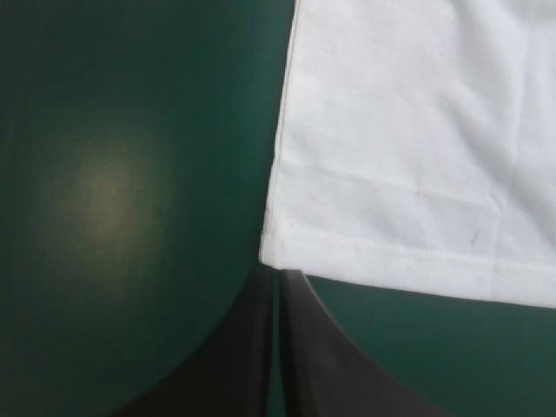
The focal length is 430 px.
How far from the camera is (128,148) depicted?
218mm

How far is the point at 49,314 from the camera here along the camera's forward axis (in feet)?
0.706

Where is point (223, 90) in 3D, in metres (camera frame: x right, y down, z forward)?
(-0.026, -0.049, 0.220)

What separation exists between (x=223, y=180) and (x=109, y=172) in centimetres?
5.7

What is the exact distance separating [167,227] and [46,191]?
62 millimetres

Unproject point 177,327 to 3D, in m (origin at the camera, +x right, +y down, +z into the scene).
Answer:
(-0.049, 0.071, 0.218)

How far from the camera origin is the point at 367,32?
0.224 meters

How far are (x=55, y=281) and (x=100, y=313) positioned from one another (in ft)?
0.089

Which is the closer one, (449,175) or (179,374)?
(179,374)

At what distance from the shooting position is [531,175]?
0.225 meters

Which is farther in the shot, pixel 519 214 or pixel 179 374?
pixel 519 214

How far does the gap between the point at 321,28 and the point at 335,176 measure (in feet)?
0.253

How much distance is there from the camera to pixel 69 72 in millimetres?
218

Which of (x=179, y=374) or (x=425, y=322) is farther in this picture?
(x=425, y=322)

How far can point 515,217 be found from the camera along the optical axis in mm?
226

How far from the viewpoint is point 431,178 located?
0.740ft

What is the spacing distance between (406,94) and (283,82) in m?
0.064

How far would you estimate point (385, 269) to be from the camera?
22.6 cm

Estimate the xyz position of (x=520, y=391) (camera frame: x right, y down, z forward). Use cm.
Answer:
(13.0, 10.8, 22.9)

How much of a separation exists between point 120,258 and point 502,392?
8.28 inches

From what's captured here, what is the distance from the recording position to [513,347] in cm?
22.7
